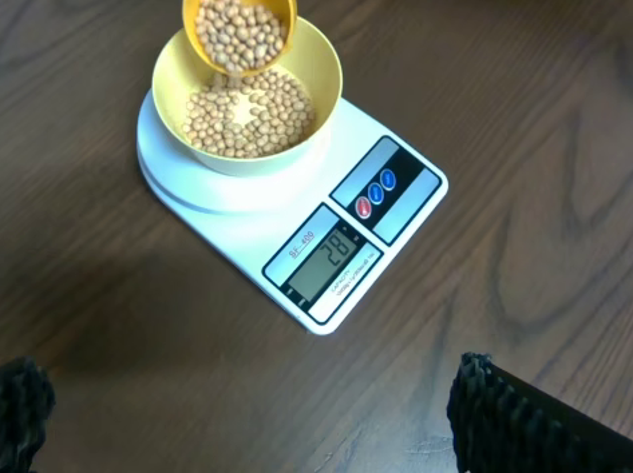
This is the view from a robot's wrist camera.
Q1. For the fingertips, which is closer: the scale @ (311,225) or the pale yellow bowl @ (184,74)?
A1. scale

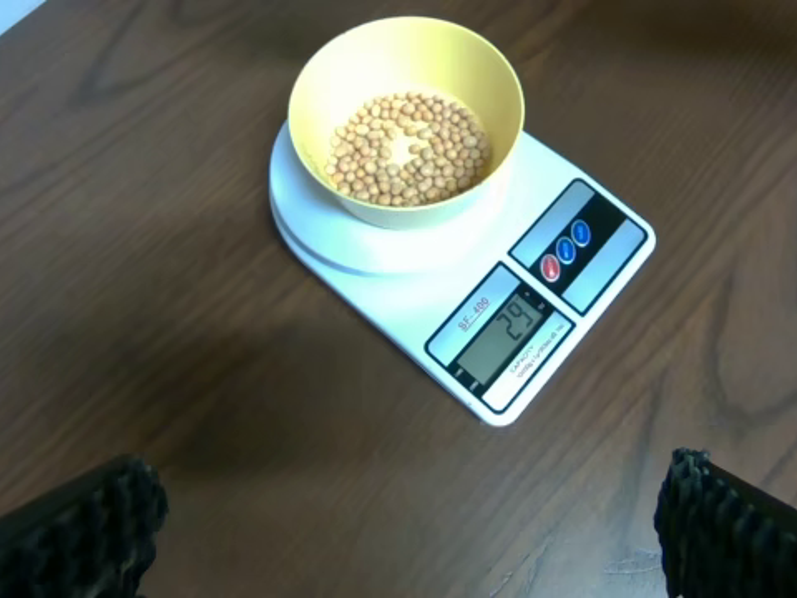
Q2. For the fingertips, which is closer: the pale yellow bowl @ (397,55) or the scale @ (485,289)?
A2. scale

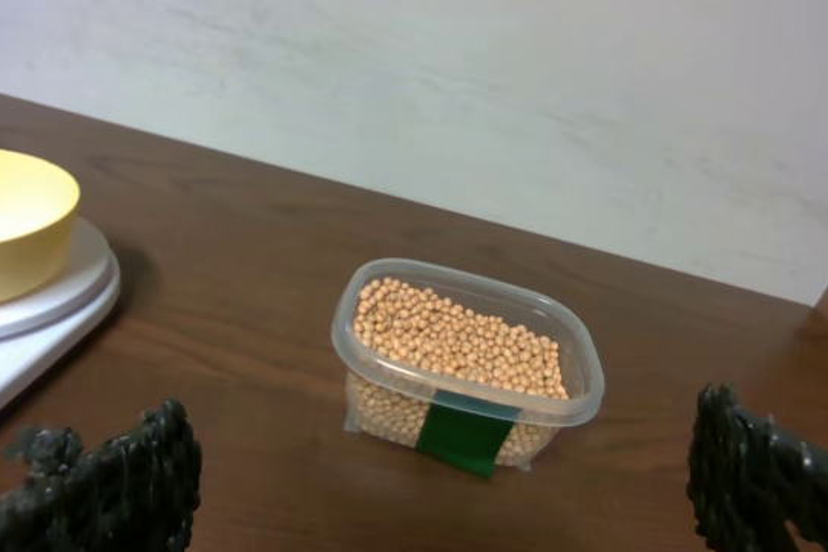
Q3. For the fingertips, which is closer: the pale yellow bowl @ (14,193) or the container @ (382,377)?
A3. container

